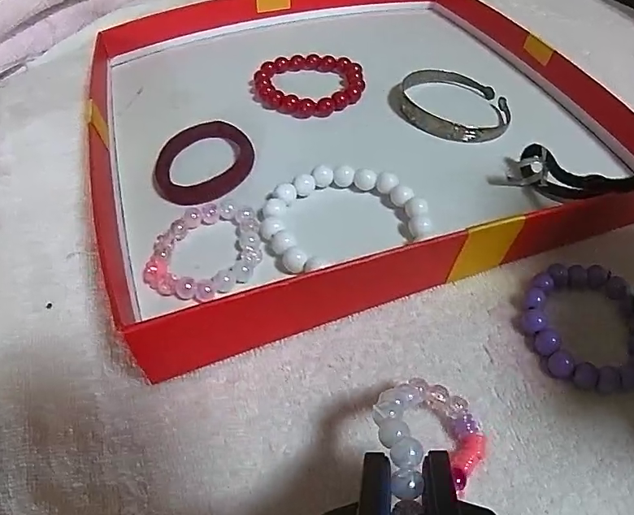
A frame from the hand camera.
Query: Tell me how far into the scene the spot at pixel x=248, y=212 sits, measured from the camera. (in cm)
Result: 20.1
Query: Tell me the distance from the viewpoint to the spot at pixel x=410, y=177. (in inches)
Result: 8.6
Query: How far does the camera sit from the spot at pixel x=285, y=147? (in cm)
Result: 23.3
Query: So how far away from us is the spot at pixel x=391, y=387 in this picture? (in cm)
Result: 15.3
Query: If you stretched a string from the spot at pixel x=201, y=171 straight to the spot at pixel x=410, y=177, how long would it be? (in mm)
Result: 94
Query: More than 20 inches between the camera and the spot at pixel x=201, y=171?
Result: no
